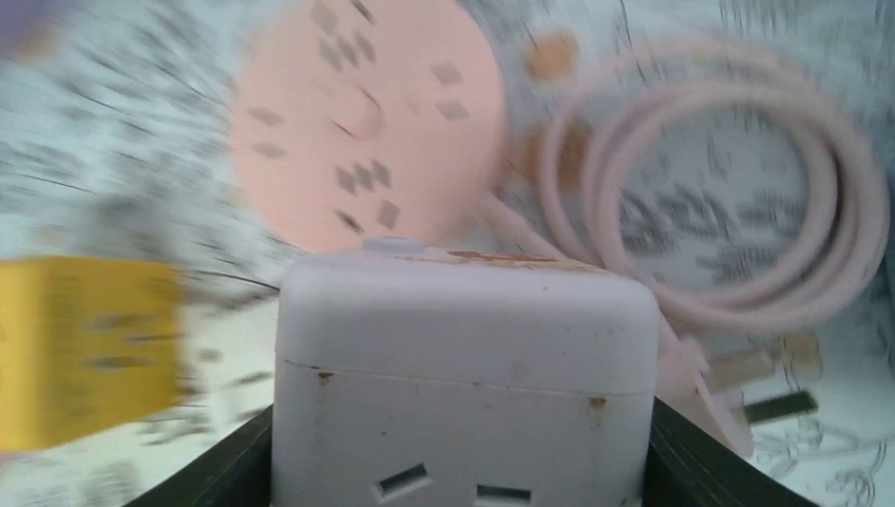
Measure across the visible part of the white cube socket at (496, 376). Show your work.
Actual size ~ 5.6 cm
Edges: (278, 376), (655, 376)
Apparent size = 655 - 278 = 377 px
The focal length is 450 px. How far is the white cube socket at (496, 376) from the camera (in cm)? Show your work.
Depth = focal length * actual size / apparent size = 450 * 5.6 / 377 = 6.7 cm
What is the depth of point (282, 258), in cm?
18.7
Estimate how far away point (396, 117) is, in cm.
15.2
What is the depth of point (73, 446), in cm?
19.6
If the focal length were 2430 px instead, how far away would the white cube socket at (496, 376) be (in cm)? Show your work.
Depth = focal length * actual size / apparent size = 2430 * 5.6 / 377 = 36.1 cm
